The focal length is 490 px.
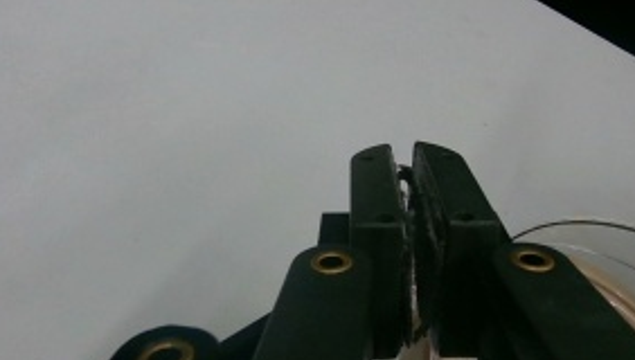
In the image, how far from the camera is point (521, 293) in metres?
0.064

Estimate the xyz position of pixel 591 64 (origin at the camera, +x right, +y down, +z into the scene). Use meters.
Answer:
(0.226, -0.096, 0.384)

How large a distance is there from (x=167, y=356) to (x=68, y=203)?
0.544 feet

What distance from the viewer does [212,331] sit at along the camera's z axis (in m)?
0.189

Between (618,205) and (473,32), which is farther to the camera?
(473,32)

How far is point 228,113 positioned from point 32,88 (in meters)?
0.087

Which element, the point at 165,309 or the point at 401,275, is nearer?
the point at 401,275

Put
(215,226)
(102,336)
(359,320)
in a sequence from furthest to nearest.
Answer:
(215,226) → (102,336) → (359,320)

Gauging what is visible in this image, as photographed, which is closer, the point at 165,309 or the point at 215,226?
the point at 165,309

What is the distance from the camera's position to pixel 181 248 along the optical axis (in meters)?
0.207

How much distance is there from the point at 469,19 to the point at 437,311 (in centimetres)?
34.7

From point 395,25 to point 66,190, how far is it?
23.8cm

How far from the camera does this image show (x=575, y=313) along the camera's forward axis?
59 mm

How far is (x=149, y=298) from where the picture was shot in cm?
19.1

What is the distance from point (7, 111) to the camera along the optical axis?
0.747 ft

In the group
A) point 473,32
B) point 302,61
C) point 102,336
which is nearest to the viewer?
point 102,336

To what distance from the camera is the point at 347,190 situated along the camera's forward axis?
24.7 centimetres

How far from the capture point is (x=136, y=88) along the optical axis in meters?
0.253

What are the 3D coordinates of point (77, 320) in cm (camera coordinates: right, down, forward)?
(-8.4, 5.0, 18.0)

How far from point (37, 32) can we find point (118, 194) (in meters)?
0.108

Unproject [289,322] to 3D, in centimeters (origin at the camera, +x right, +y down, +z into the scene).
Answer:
(-0.4, 1.9, 6.4)

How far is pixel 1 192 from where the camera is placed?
0.668 feet

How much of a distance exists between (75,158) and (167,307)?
80mm
